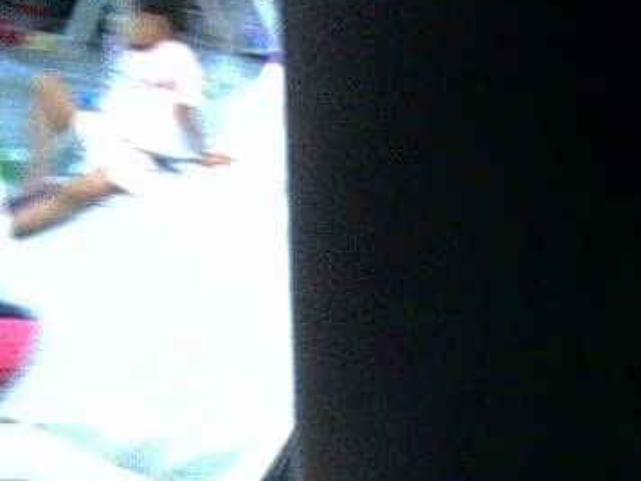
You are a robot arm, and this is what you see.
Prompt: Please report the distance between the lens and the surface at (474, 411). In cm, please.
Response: 6.7cm

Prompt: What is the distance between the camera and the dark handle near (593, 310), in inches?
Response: 2.5in

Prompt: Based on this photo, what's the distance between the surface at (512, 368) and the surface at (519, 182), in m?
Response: 0.017m

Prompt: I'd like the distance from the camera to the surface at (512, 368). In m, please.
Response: 0.066m

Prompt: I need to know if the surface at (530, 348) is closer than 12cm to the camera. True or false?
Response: True

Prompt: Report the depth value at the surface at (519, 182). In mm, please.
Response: 64mm

